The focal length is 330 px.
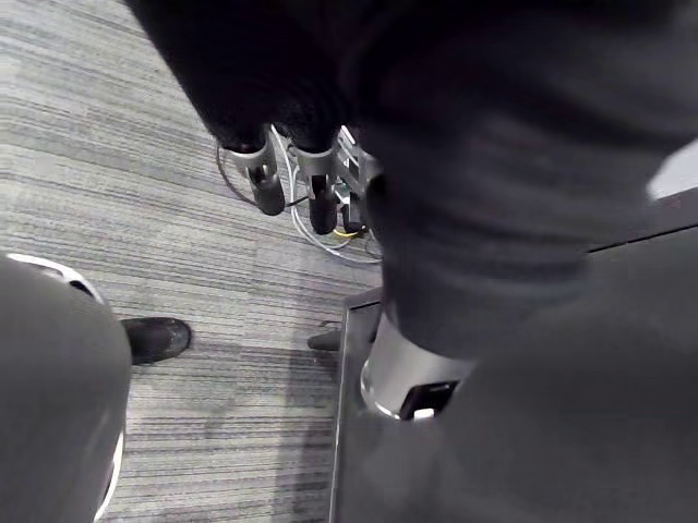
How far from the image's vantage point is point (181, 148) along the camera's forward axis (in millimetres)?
613

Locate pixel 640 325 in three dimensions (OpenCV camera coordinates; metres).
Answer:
(0.131, 0.024, 0.153)

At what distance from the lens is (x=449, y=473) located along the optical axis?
0.25 metres

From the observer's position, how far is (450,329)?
0.288 ft

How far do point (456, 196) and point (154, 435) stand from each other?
630 mm

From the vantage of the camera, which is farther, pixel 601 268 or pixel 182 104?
pixel 182 104

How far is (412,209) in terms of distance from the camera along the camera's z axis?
66 mm

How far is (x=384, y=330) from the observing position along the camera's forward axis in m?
0.11

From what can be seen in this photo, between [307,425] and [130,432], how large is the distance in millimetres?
283

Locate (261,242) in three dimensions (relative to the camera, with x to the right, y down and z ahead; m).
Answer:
(-0.186, -0.058, 0.637)

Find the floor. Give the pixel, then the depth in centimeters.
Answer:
(130, 130), 59.0 centimeters

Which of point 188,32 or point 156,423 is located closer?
point 188,32

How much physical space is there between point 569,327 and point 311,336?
524mm

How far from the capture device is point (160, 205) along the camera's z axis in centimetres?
58.4

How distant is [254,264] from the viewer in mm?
626

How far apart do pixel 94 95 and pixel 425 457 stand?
0.76m

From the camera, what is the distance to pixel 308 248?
0.67 meters
